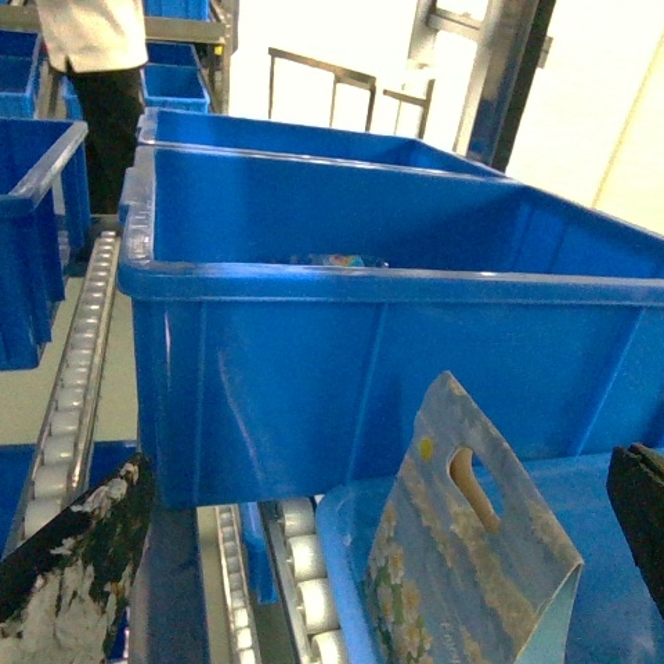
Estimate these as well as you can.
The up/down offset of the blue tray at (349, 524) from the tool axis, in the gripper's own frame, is 22 cm down.
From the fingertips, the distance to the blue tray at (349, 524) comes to 28 cm.
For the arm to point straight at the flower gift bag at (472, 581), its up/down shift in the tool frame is 13 cm down.
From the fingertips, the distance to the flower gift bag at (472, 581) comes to 16 cm.
